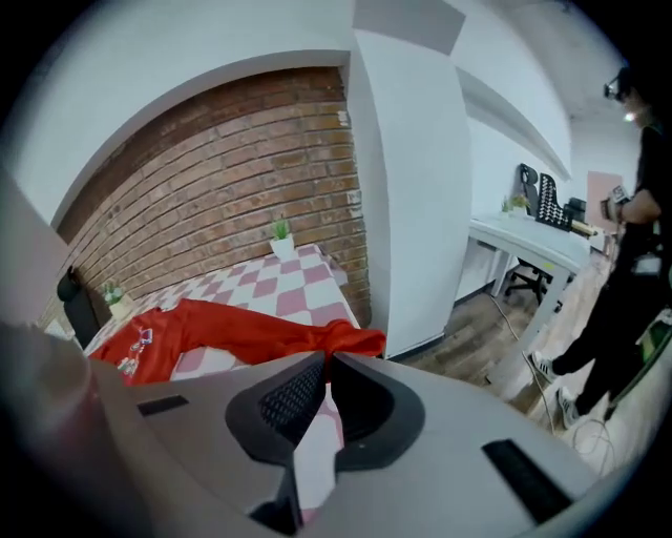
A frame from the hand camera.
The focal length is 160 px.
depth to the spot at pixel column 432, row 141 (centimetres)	36.2
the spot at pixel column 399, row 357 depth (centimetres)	80.5
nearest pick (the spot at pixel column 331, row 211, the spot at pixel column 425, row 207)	spot at pixel column 425, row 207
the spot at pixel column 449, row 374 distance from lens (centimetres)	67.4
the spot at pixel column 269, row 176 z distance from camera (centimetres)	48.9
